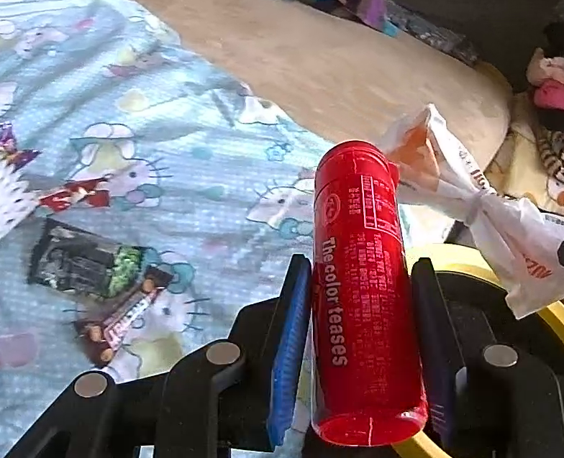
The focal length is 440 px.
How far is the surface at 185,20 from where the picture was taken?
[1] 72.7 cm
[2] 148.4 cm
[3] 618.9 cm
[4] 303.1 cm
[1] 72.7 cm
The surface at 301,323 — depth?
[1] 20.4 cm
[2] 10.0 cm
[2] 10.0 cm
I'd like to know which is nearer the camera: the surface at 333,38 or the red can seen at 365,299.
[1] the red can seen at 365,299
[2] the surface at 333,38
[1] the red can seen at 365,299
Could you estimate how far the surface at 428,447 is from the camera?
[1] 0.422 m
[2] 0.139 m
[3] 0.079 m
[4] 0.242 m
[4] 0.242 m
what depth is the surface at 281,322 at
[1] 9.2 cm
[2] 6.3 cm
[1] 9.2 cm
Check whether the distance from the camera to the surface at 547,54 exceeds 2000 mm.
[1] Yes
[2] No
[2] No
